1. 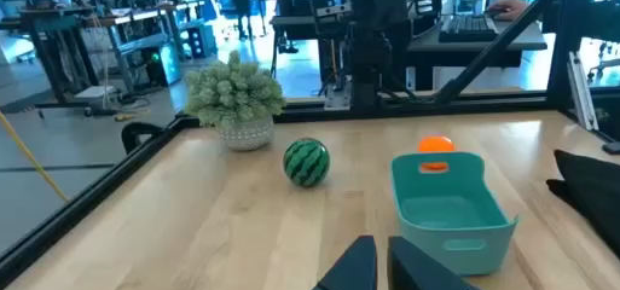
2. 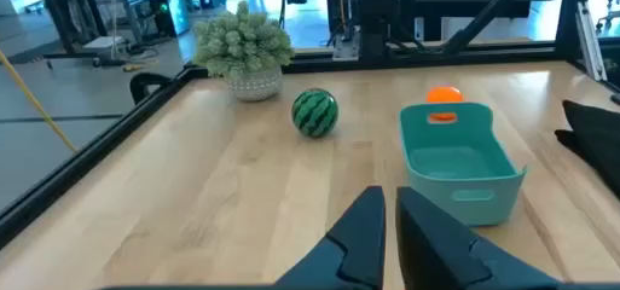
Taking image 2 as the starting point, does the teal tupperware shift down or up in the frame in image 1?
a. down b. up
a

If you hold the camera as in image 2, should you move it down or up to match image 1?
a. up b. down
a

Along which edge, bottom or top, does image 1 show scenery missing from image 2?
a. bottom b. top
b

